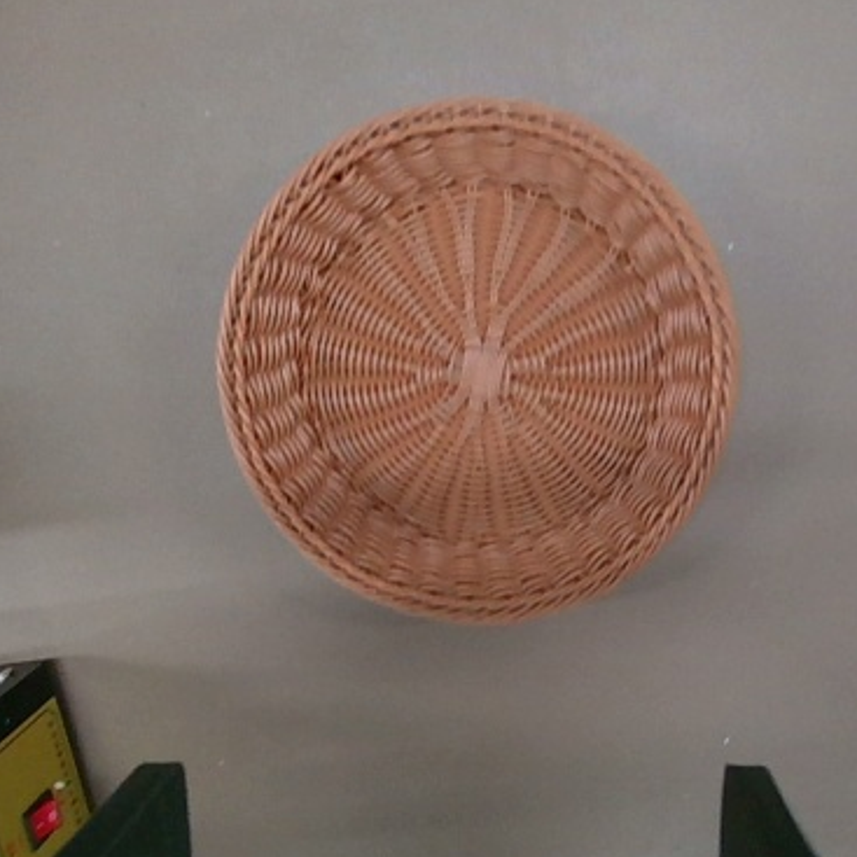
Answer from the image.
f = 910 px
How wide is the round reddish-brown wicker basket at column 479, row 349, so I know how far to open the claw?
28.9 centimeters wide.
